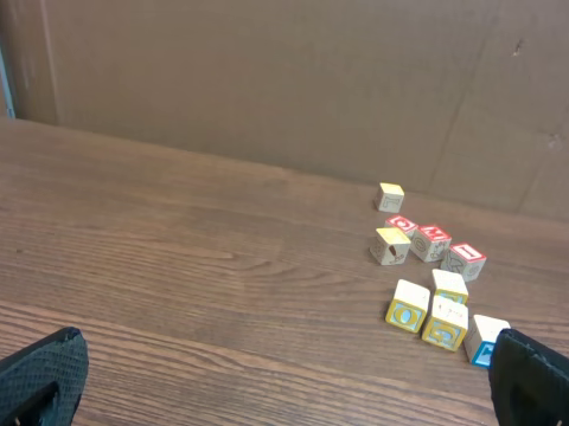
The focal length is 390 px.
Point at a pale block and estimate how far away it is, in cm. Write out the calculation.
Pixel: (407, 311)
Edges: (401, 328), (417, 284)
Apparent size = sqrt((417 - 401)^2 + (328 - 284)^2) = 47 px
Actual size ≈ 4.1 cm
Depth = focal length * actual size / apparent size = 390 * 4.1 / 47 = 34.0 cm
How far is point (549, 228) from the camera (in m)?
0.565
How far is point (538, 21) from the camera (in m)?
0.484
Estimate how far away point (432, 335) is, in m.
0.332
